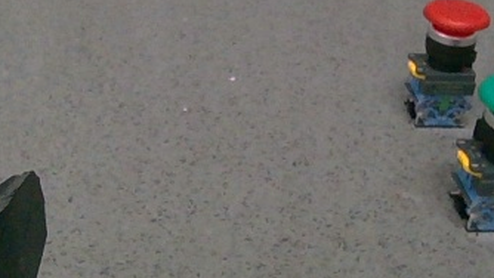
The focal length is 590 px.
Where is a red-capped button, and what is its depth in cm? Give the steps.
Location: (453, 17)
Opposite edges: (426, 18), (490, 18)
Span in pixels = 490 - 426 = 64 px
Actual span ≈ 3.6 cm
Distance from the camera = focal length * actual span / span in pixels = 590 * 3.6 / 64 = 33.2 cm
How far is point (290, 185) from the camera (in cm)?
32.6
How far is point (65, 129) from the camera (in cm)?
37.2
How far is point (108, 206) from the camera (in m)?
0.312
